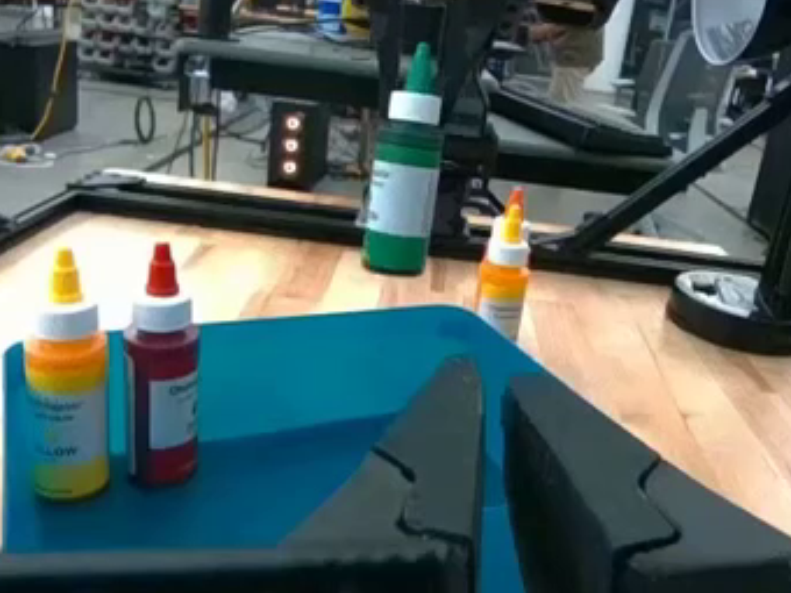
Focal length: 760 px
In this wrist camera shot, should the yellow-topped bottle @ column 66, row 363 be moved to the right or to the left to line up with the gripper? right
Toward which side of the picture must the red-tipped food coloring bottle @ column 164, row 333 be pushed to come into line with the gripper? right
